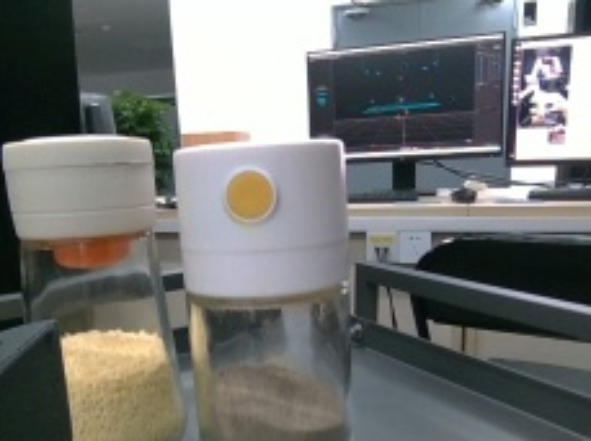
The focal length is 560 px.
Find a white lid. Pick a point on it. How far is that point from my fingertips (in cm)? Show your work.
Where the fingertips would meet: pixel (328, 347), depth ≈ 11.2 cm
White lid: pixel (78, 176), depth ≈ 21.7 cm
Forward = object depth - fingertip depth = 21.7 - 11.2 = 10.5 cm
Right of the fingertips ≈ -8.8 cm
Down from the fingertips ≈ -5.9 cm
Total distance = sqrt(forward^2 + right^2 + down^2) = sqrt(10.5^2 + (-8.8)^2 + (-5.9)^2) = 14.9 cm
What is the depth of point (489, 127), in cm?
169.5
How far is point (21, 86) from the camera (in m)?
1.433
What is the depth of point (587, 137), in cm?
157.2
